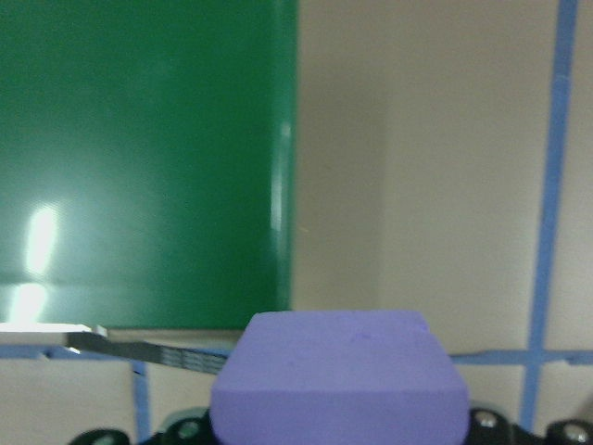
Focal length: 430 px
Query: Work out how far the point at column 105, row 80 is from the camera's viewpoint. (Unit: centimetres) Digits only.
Result: 22.6
Query: How much more distant than the point at column 233, row 69 is the point at column 1, row 362? (Unit: centimetres) Digits only.
Result: 4.6
Query: Roughly how far is the point at column 435, row 255 from the point at column 1, row 362 in the actual scene? (Unit: centimetres) Digits only.
Result: 27.7
Query: Which is nearer to the camera, would you say: the point at column 435, row 255 or the point at column 355, row 421?
Result: point at column 355, row 421
Query: i need the depth for the point at column 61, row 210
(Unit: centimetres) Digits only.
Result: 24.0
Query: What is the depth value of the point at column 32, row 83? (Unit: centimetres) Digits only.
Result: 22.7
Query: Distance between the point at column 61, row 210 and the point at column 105, row 80 please
(Unit: centimetres) Digits only.
Result: 7.6
